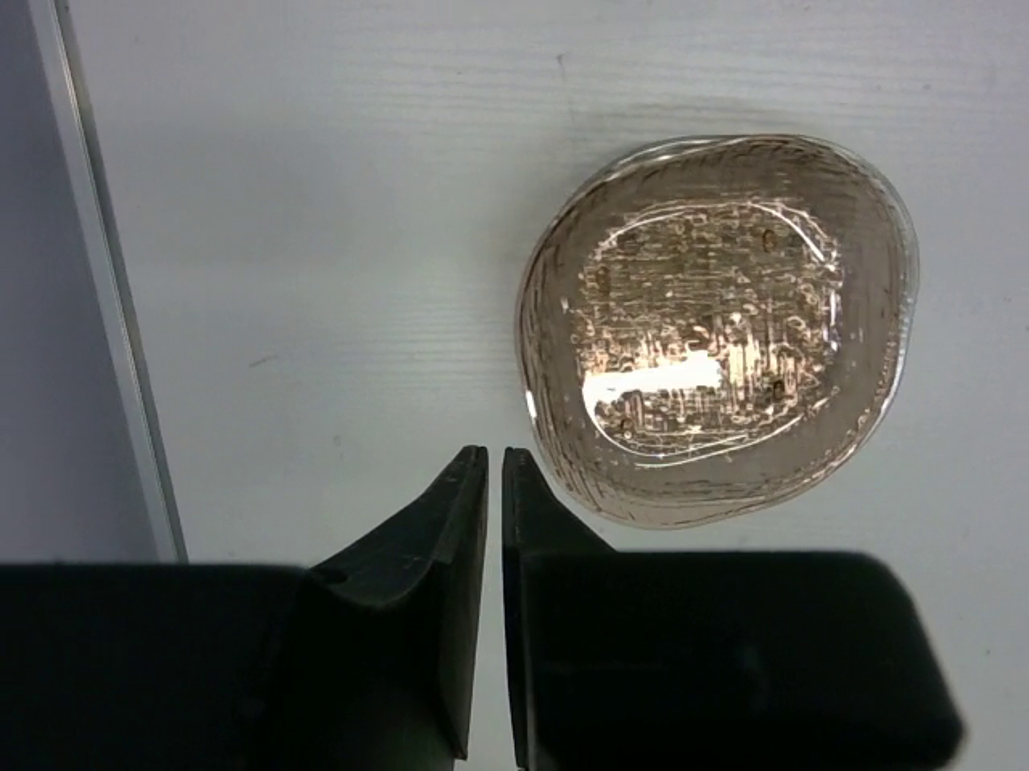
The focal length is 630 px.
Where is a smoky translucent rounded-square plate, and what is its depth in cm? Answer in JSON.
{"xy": [716, 305], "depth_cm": 24.9}
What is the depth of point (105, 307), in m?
0.266
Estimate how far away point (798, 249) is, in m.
0.242
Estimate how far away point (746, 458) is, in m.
0.271
